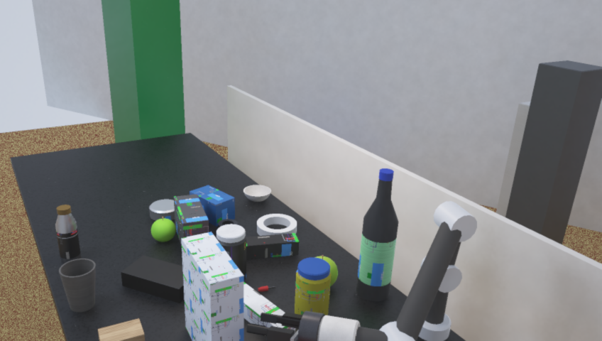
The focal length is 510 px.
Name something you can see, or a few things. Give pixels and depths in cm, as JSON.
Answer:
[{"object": "can", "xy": [162, 209], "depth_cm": 143.5}, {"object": "box", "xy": [216, 204], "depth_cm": 140.7}, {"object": "bottle", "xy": [378, 243], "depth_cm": 108.8}, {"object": "cup", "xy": [79, 285], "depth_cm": 103.2}]

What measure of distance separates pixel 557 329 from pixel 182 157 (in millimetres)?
1360

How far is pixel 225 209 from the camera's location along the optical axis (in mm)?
1438

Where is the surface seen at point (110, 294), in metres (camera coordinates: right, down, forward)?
(-0.421, 0.274, 1.124)

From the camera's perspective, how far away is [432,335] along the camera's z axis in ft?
3.33

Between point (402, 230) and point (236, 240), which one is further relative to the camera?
point (402, 230)

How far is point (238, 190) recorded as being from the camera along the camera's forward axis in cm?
166.7

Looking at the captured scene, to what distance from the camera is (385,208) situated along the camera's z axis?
1.07 metres

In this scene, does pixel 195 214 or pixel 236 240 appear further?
pixel 195 214

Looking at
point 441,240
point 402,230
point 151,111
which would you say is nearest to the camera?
point 441,240

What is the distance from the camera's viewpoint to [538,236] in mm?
1068

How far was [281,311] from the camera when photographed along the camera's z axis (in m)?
1.03

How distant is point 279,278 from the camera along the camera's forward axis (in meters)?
1.21

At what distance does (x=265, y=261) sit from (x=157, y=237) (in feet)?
0.96

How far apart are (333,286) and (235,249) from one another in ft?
0.81

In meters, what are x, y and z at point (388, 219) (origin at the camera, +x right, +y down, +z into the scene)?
(0.185, 0.104, 1.076)

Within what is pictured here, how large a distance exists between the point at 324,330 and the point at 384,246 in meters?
0.30

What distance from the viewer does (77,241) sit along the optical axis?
1227 mm
